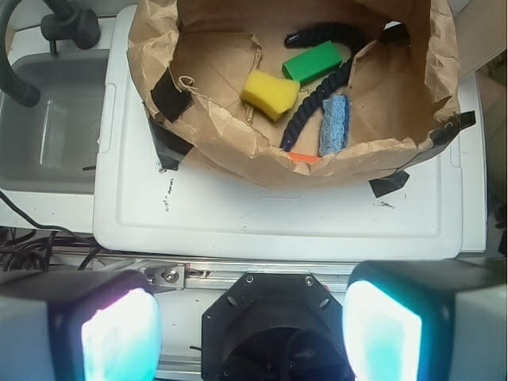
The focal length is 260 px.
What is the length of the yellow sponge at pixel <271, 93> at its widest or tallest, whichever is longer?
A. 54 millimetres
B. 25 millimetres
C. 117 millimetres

A. 54 millimetres

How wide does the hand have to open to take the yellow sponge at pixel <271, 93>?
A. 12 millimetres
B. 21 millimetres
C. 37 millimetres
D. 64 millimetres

C. 37 millimetres

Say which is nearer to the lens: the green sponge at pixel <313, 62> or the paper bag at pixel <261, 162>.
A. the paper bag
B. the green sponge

A. the paper bag

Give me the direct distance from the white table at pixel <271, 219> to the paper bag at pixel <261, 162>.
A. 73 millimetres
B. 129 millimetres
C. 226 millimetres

B. 129 millimetres

